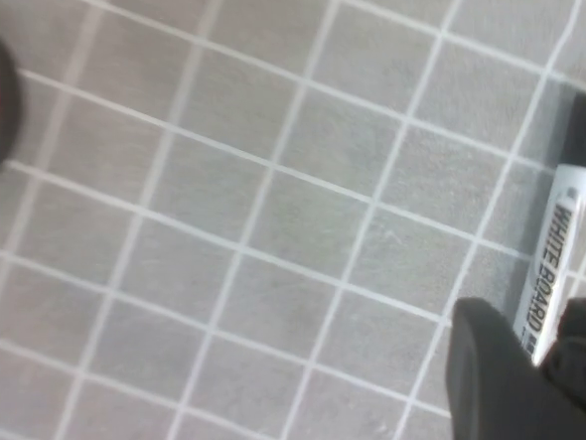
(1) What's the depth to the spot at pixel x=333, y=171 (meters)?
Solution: about 0.267 m
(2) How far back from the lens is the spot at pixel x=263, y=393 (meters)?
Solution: about 0.276 m
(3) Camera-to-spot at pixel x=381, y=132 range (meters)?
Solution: about 0.266 m
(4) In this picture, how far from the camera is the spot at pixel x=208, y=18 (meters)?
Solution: about 0.265 m
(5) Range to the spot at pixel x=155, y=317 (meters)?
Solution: about 0.274 m
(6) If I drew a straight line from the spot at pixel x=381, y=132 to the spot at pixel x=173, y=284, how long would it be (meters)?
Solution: about 0.116 m
